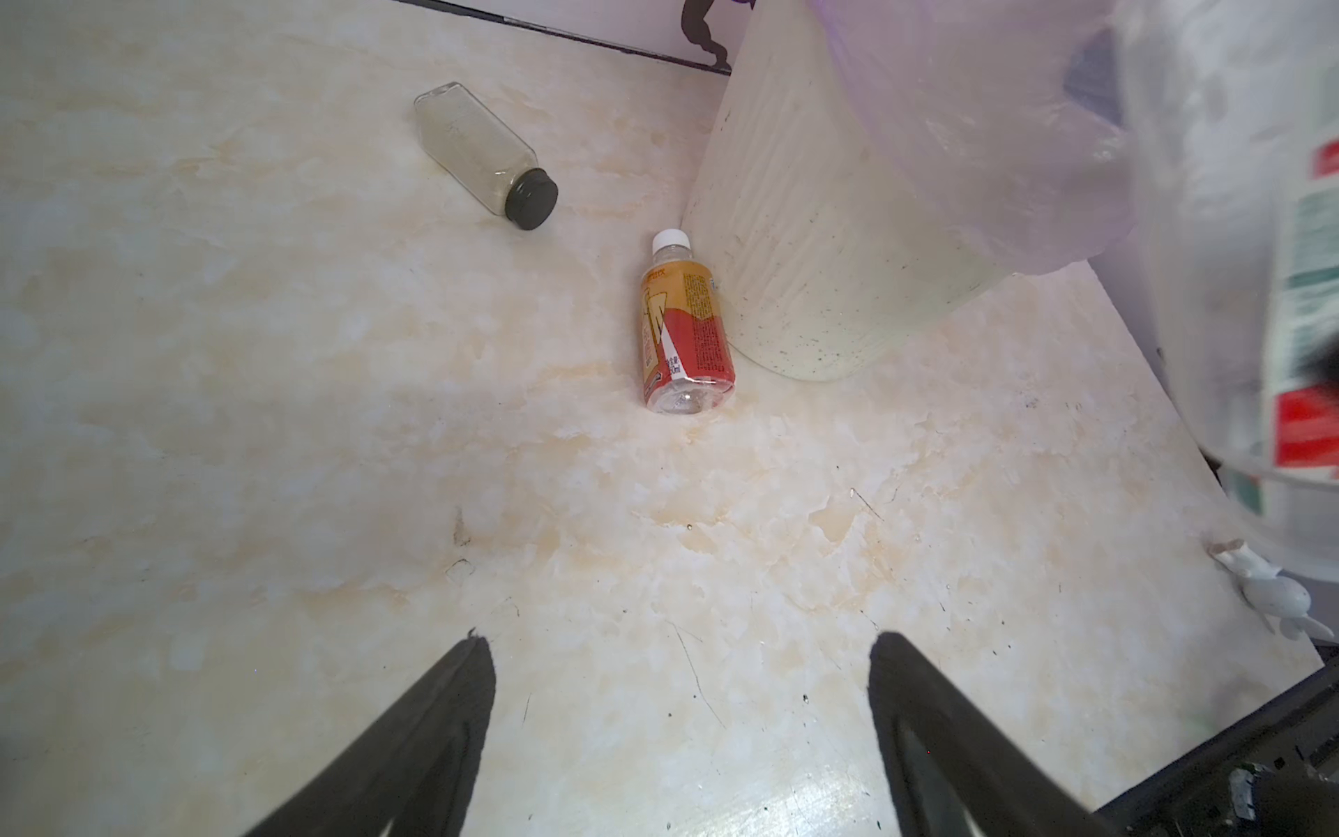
Give the position of the bottle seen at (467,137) in the camera frame (x right, y down, z forward), in centimeters. -> (-14.9, -17.9, 33.6)
Assuming the axes x right, y down, z forward, what is the location of the black lid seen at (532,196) in centimeters relative to the camera? -> (-10.4, -14.2, 34.1)
